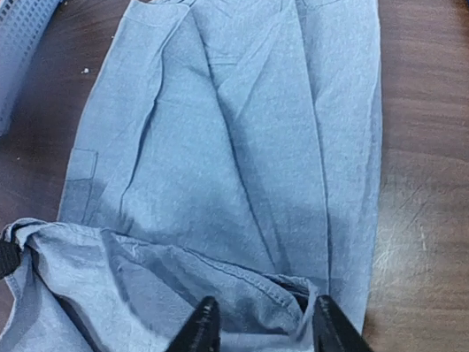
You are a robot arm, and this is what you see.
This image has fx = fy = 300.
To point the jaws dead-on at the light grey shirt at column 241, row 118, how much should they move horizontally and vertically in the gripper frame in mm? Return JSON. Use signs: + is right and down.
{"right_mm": -16, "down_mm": -28}
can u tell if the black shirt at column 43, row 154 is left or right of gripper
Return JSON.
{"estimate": null}
